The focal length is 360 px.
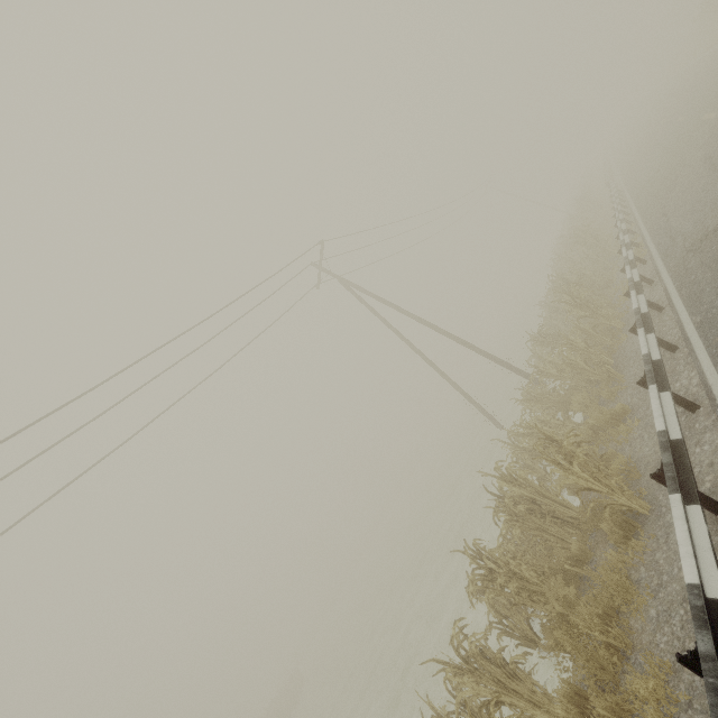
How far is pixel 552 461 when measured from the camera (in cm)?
562

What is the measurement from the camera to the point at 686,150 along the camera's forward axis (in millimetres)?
13320

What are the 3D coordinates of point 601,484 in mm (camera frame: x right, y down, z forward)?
(3692, 1901, 5457)

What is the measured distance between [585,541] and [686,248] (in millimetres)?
7480

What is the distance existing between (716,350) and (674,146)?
15.5m

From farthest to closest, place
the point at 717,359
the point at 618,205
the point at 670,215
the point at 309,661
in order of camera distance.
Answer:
the point at 309,661
the point at 618,205
the point at 670,215
the point at 717,359

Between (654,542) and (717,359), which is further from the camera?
(717,359)

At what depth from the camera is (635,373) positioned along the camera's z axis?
8047mm

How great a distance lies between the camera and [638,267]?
38.8 ft

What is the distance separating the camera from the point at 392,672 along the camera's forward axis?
1498 cm

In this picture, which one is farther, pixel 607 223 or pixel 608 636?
pixel 607 223

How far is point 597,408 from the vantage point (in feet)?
25.9

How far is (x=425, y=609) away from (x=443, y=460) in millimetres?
23716

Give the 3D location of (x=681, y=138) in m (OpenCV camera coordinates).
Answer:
(13.50, -9.23, 15.03)

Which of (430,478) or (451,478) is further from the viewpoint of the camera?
(430,478)

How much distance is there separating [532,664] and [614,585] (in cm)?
395

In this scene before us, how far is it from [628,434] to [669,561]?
2.95m

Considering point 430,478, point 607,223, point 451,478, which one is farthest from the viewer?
point 430,478

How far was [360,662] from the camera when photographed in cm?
2050

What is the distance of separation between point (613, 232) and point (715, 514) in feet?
62.4

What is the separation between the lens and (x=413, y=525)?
31.4m
